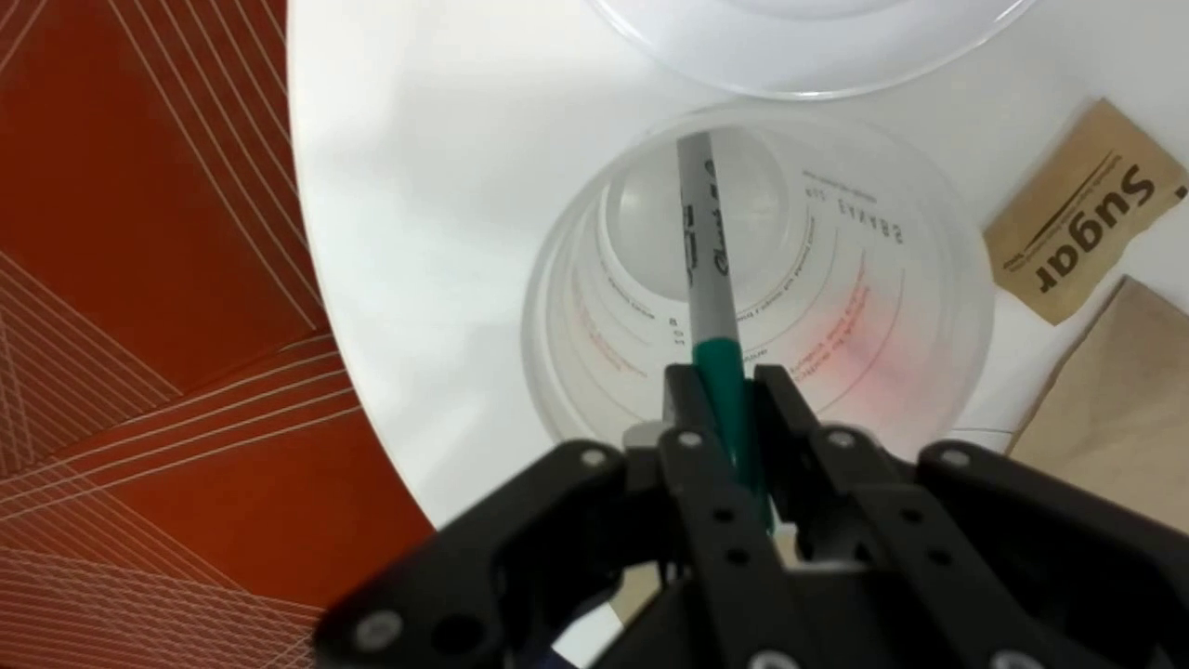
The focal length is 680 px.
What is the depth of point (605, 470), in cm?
11.6
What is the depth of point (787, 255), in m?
0.23
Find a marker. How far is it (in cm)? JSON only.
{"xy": [708, 266], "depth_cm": 18.2}
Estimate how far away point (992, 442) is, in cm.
27.4
